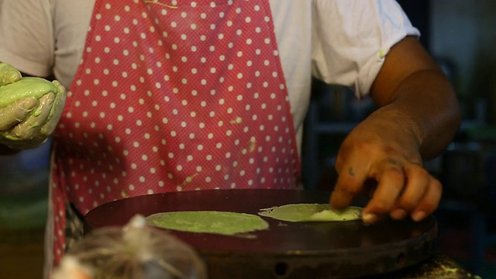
Operator: How far is the spot at [288, 177] from where the picture was taken? [feet] Tell me briefly.
Robot: Its depth is about 5.9 ft.
Operator: How far is the green dough @ [208, 222] from where the picture was taken? [feet] Tell me briefly.
Robot: Its depth is about 4.3 ft.
Operator: How far is the spot at [162, 159] from where the picture was taken? [feet] Tell me briefly.
Robot: Its depth is about 5.5 ft.
Operator: How far is the spot at [164, 184] from where the picture was taken? [feet] Tell me briefly.
Robot: Its depth is about 5.5 ft.
Operator: How far is the spot at [219, 142] from where the picture was taken? [feet] Tell me briefly.
Robot: Its depth is about 5.5 ft.
